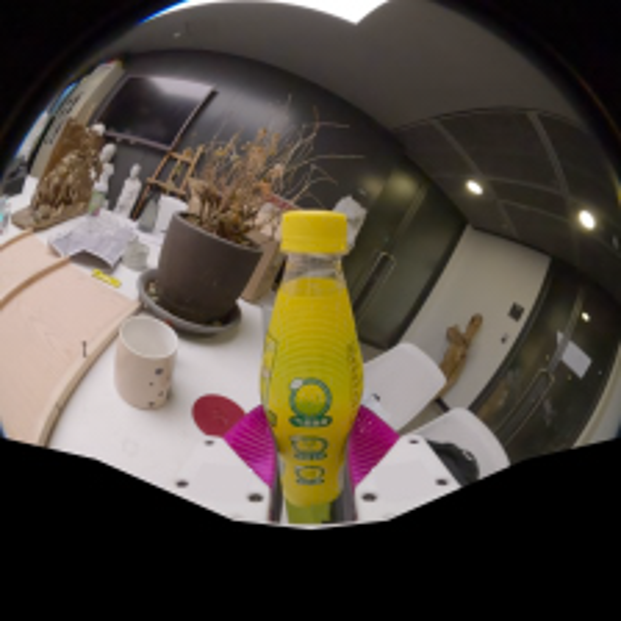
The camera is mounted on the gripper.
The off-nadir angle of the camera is 74°.
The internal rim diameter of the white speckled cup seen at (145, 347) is 8.0 cm.
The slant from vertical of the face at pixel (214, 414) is 89°.
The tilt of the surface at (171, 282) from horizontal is 82°.
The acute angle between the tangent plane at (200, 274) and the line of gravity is 4°.
